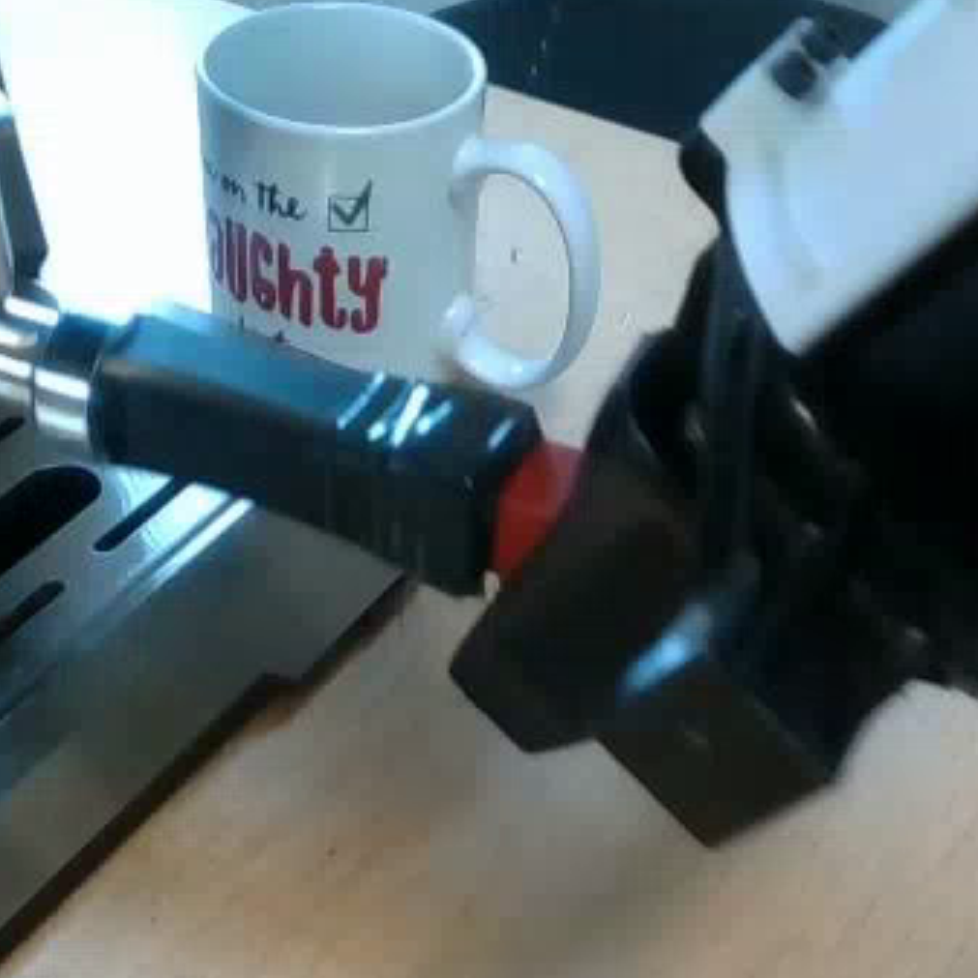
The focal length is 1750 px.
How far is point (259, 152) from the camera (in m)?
0.476
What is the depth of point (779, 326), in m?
0.215
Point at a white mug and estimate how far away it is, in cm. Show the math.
Pixel: (349, 158)
Opposite edges: (207, 195), (584, 195)
Apparent size = 584 - 207 = 377 px
True size ~ 10.7 cm
Depth = focal length * true size / apparent size = 1750 * 10.7 / 377 = 49.7 cm
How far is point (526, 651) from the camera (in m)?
0.260
